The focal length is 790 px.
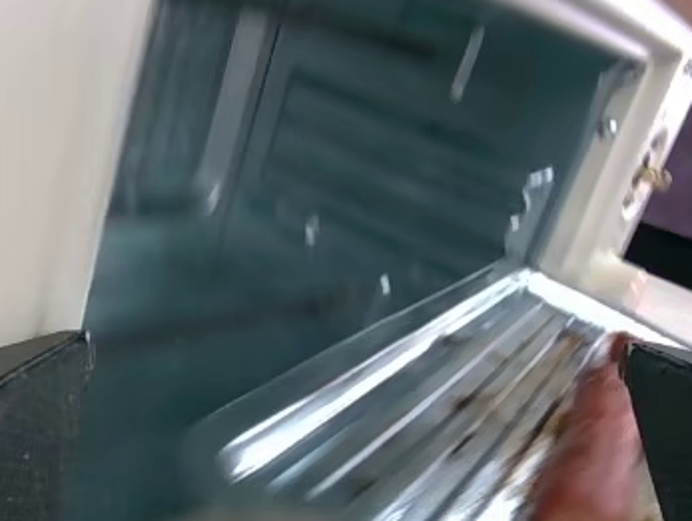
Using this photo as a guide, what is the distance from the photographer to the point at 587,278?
40.9cm

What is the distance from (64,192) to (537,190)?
0.329 meters

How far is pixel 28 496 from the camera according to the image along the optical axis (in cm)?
7.6

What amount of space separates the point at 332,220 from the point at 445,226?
5.6cm

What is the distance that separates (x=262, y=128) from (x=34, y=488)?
0.300 metres

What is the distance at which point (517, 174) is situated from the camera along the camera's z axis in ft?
1.287

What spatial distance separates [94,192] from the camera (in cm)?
10.4

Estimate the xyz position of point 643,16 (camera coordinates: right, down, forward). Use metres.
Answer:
(0.120, -0.099, 0.332)

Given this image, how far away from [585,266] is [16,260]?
1.130ft

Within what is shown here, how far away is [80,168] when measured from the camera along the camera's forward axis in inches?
4.12

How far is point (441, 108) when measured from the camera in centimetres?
36.6

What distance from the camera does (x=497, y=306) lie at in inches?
15.13

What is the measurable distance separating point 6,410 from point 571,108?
0.357 meters

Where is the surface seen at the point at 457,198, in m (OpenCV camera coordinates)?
(0.052, -0.028, 0.374)

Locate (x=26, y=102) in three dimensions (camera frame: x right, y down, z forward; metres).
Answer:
(-0.046, -0.023, 0.111)

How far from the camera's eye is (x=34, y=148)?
0.110 m

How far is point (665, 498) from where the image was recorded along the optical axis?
93 mm
